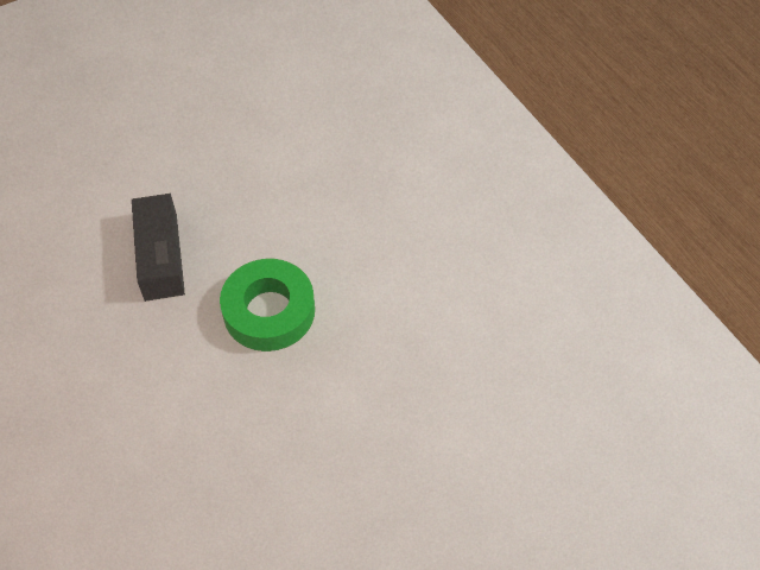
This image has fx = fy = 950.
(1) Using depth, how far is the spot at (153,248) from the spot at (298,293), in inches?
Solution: Approximately 4.3 inches.
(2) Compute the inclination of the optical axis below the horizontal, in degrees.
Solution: Approximately 57 degrees.
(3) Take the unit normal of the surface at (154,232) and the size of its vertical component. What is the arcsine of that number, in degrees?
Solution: Approximately 90 degrees.
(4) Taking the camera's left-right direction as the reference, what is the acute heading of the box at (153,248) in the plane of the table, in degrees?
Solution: Approximately 79 degrees.
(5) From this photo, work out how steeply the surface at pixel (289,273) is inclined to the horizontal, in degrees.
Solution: Approximately 0 degrees.
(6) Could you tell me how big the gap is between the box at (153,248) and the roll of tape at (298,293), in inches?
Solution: Approximately 1.2 inches.
